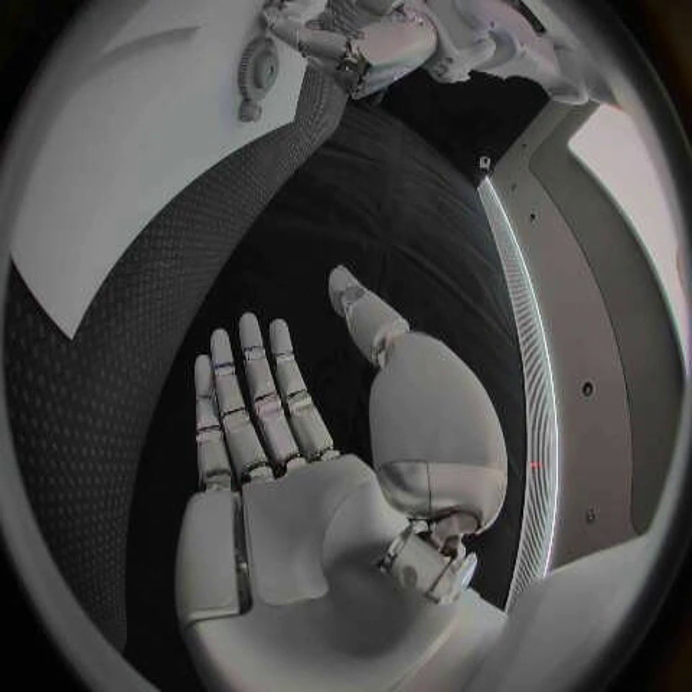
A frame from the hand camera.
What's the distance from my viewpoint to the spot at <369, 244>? 38.1 centimeters
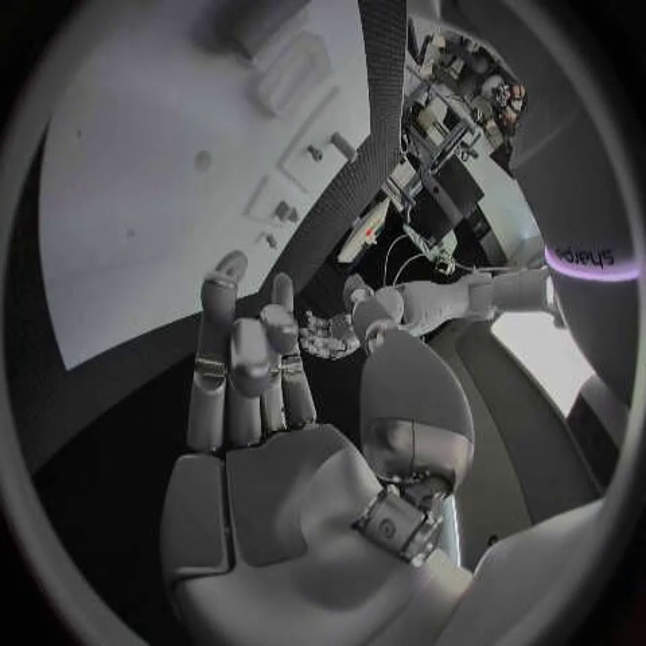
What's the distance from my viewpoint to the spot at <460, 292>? 39.4 centimeters
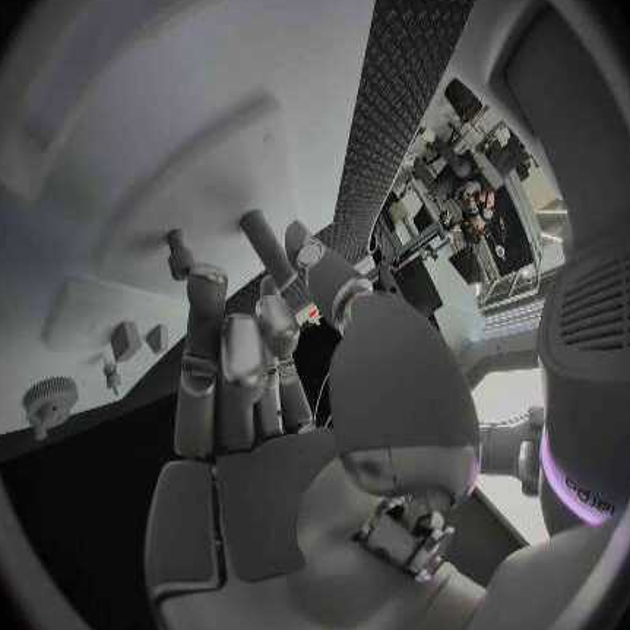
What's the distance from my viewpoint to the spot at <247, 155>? 8.0 centimeters
